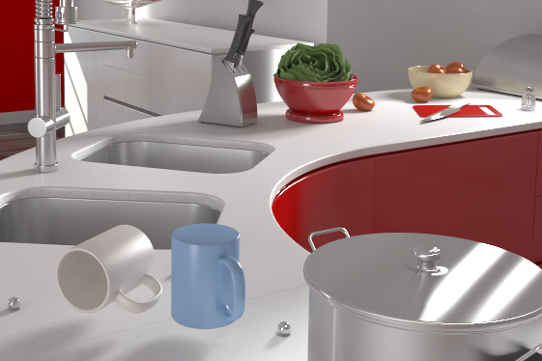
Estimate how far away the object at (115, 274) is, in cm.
104.7
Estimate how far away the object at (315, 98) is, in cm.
234.4
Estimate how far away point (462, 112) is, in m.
2.467
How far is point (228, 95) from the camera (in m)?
2.216
